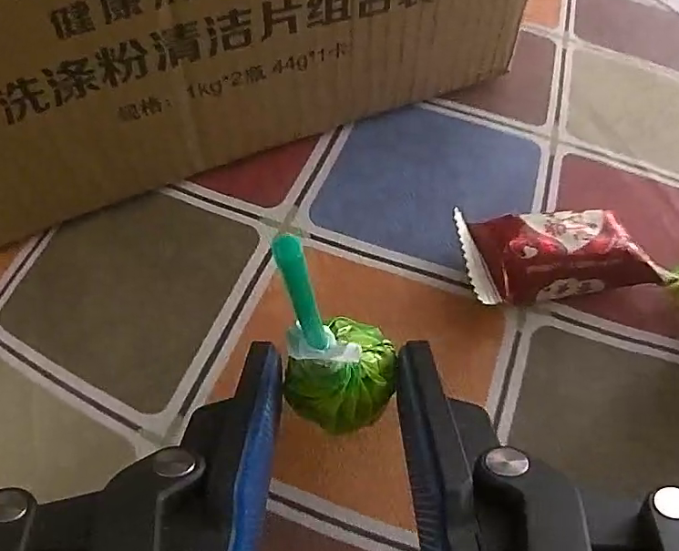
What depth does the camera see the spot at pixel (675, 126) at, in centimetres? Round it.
20
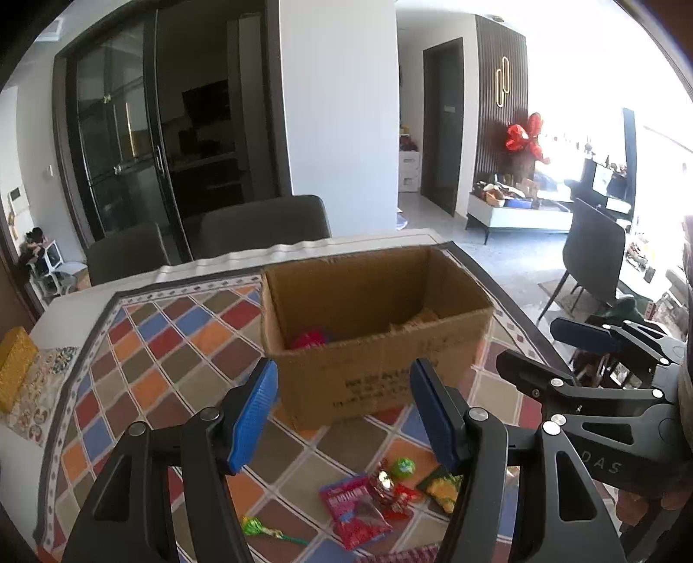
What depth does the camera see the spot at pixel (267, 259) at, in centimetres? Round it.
64
